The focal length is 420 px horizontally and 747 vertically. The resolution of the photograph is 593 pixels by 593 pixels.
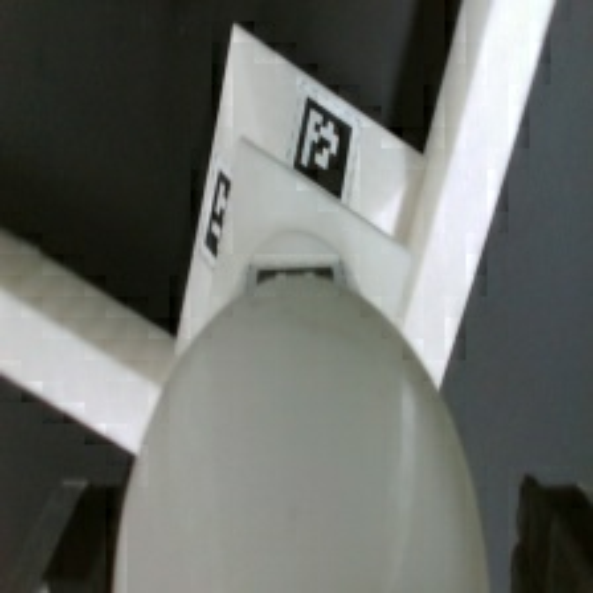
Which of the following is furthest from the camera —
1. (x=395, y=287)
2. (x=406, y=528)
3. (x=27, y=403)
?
(x=27, y=403)

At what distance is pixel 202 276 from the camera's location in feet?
0.592

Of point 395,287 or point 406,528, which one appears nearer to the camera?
point 406,528

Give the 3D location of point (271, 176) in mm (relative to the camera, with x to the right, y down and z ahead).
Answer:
(-9, -19, 123)

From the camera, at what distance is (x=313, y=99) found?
16.9cm

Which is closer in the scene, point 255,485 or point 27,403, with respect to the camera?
point 255,485

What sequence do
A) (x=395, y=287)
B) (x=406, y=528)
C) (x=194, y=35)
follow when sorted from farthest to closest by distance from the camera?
(x=194, y=35) > (x=395, y=287) > (x=406, y=528)

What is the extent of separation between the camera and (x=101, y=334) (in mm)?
174

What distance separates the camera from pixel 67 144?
18.2cm

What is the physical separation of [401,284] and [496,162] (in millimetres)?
55

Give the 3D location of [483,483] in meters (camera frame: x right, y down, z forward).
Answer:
(0.093, 0.055, 0.214)

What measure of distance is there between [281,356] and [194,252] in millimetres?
125

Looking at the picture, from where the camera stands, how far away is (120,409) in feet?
0.560

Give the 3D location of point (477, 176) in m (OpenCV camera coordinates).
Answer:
(0.066, -0.024, 0.155)

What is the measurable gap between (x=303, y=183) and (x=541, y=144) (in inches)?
4.83

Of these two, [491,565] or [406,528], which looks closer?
[406,528]

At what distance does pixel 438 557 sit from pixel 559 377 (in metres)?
0.176

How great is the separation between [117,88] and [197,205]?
42 millimetres

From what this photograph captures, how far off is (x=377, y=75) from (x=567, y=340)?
0.117m

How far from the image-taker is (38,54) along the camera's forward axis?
176 millimetres

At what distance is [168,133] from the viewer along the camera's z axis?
0.182 metres

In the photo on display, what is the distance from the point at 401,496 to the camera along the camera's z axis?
0.063 metres

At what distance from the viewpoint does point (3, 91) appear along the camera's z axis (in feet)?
0.584
